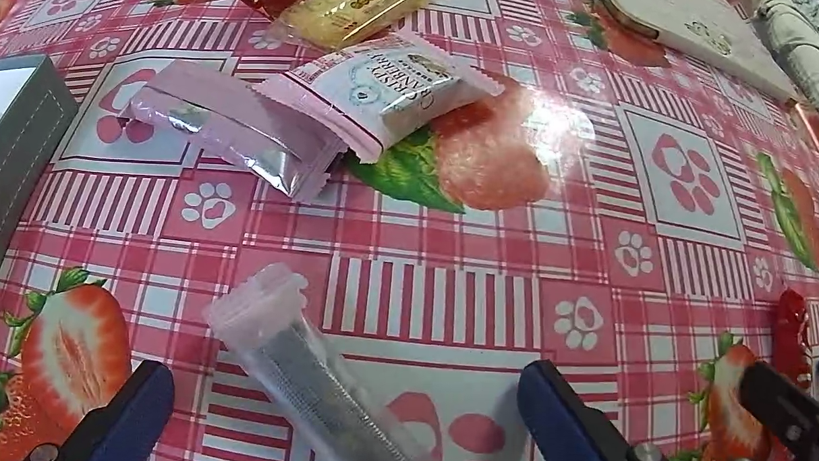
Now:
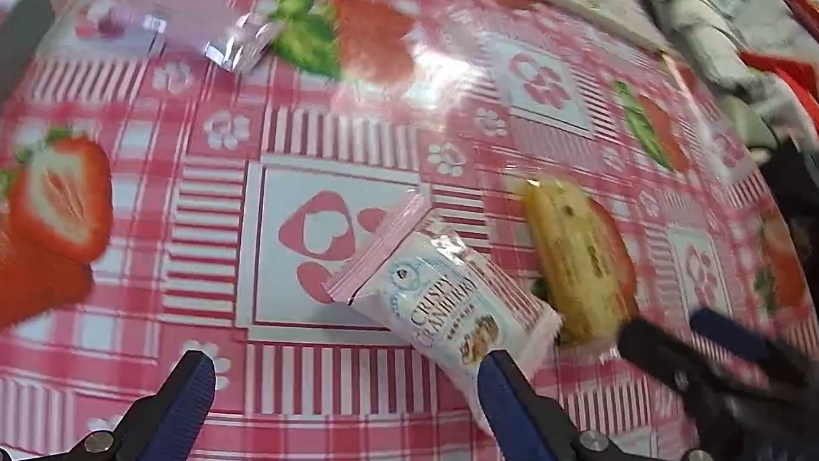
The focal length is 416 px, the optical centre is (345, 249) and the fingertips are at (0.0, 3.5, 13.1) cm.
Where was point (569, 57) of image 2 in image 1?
[712, 130]
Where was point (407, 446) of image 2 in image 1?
out of view
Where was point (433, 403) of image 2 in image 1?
out of view
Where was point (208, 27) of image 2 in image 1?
[254, 129]
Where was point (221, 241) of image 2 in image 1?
[264, 458]
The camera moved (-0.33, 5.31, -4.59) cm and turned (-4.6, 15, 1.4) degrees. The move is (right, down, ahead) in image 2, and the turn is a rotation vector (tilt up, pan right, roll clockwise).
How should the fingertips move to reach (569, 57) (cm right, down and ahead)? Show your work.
Match in image 1: (712, 130)
Lens distortion: too large to triangulate
Estimated depth ≈ 25.0 cm
Right of the camera ≈ 16.4 cm
Down from the camera ≈ -14.1 cm
From the fingertips = (right, down, depth) − fingertips = (16.4, -14.1, 25.0) − (0.0, 3.5, 13.1) = (16.4, -17.6, 11.9) cm
Would closing now pinch that exact spot? no
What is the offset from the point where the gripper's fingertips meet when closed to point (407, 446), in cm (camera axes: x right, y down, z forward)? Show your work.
Match in image 1: out of view, so can't triangulate
Estimated depth ≈ 13.2 cm
Right of the camera ≈ 2.1 cm
Down from the camera ≈ 6.9 cm
From the fingertips = (right, down, depth) − fingertips = (2.1, 6.9, 13.2) − (0.0, 3.5, 13.1) = (2.1, 3.4, 0.1) cm
Would closing now pinch that exact spot? no
